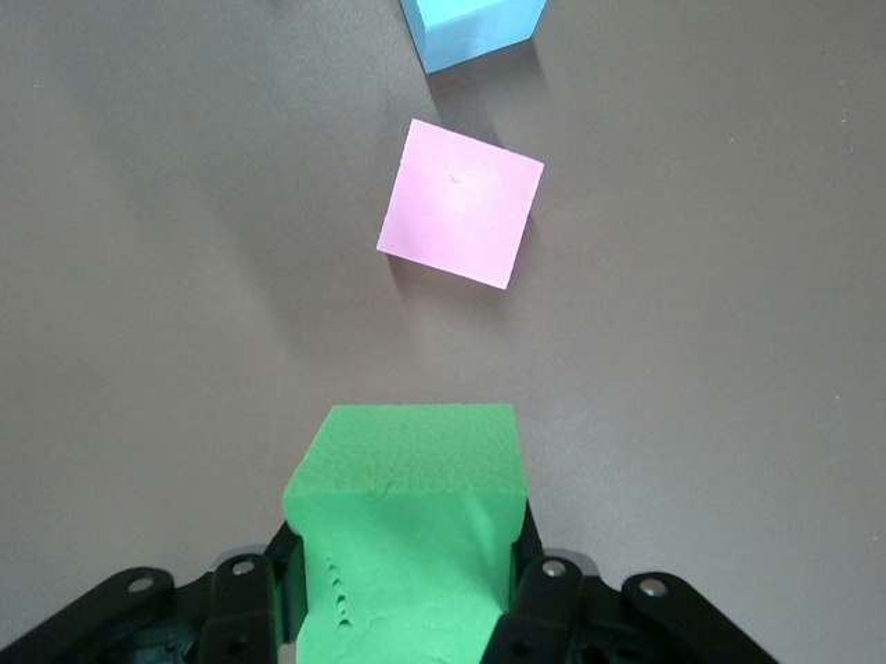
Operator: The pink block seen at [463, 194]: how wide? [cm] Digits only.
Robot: 6.1
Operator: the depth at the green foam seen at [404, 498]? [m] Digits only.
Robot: 0.122
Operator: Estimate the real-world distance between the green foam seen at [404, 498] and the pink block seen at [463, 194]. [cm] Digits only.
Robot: 15.7
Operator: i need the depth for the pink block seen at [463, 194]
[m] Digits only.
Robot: 0.241
